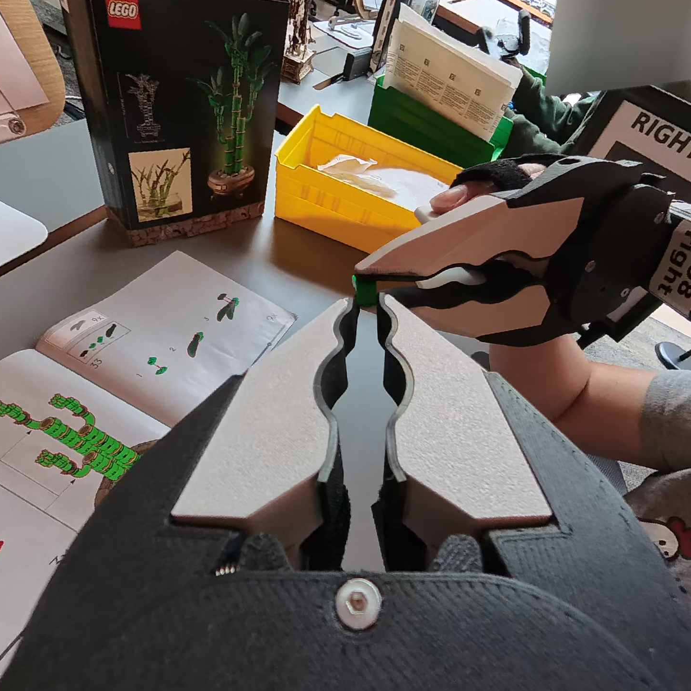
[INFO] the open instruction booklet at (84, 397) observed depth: 35.8 cm.
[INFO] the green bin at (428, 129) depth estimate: 77.4 cm.
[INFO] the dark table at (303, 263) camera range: 55.4 cm.
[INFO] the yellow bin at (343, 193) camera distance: 53.3 cm.
